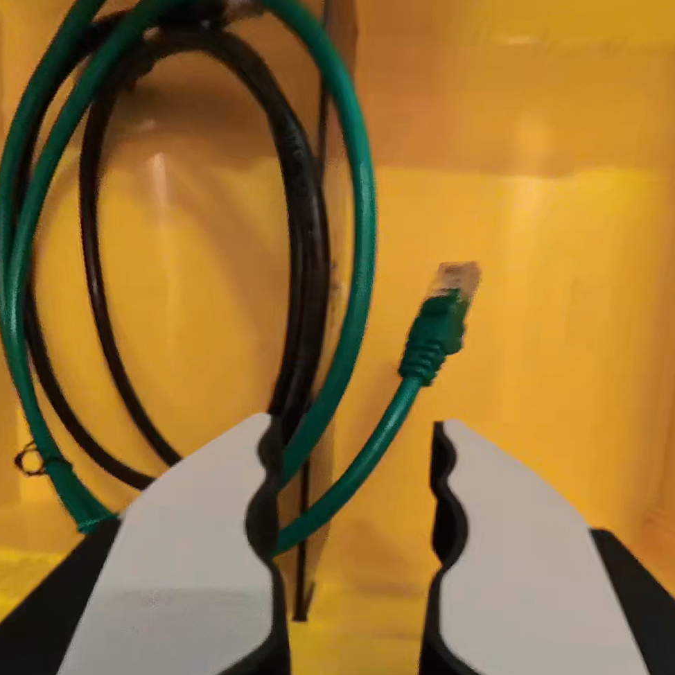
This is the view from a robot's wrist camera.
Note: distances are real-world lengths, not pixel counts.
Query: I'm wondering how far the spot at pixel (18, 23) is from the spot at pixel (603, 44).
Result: Approximately 212 millimeters
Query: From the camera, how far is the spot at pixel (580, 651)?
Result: Approximately 64 millimeters
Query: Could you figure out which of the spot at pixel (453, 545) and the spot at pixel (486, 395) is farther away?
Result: The spot at pixel (486, 395)
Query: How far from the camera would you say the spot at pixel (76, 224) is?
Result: Approximately 235 millimeters
